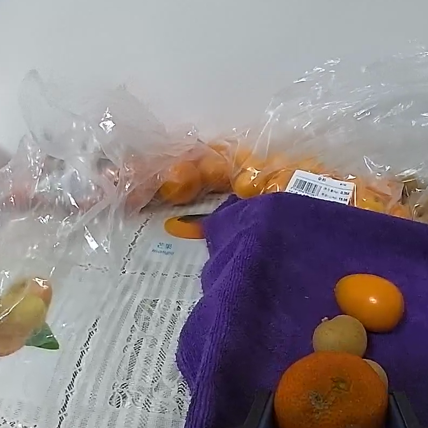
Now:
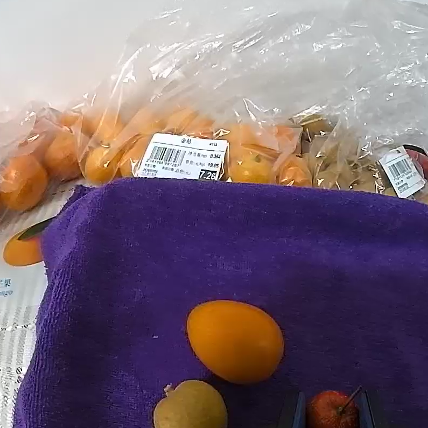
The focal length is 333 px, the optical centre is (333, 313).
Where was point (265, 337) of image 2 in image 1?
[395, 298]
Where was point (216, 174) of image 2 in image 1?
[346, 205]
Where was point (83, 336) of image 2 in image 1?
[261, 278]
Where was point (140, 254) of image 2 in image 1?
[297, 244]
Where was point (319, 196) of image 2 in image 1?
[422, 228]
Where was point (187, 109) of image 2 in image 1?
[320, 157]
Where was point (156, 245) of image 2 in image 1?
[308, 241]
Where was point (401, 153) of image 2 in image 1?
out of view
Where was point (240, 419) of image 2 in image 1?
[370, 356]
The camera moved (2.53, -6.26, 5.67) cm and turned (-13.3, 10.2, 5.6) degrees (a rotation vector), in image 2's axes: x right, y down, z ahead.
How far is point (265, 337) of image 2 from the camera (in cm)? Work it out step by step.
Match in image 1: (395, 298)
Lens distortion: small
Without the rotation = (395, 298) rotated by (13.3, -10.2, -5.6) degrees = (330, 216)
Shift in y = 216 - 337 = -121 px
Pixels from centre = 216 - 313 = -97 px
Depth = (focal length * move down - pixels from centre * move ahead) / shift = (333 * (-6.26) - (-97) * 5.67) / (-121) = (-2084.58 - (-549.99)) / (-121) = -1534.59 / (-121) = 12.7 cm
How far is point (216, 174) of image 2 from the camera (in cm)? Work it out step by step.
Match in image 1: (346, 205)
Lens distortion: too large to triangulate
Depth by eye ~ 18.1 cm
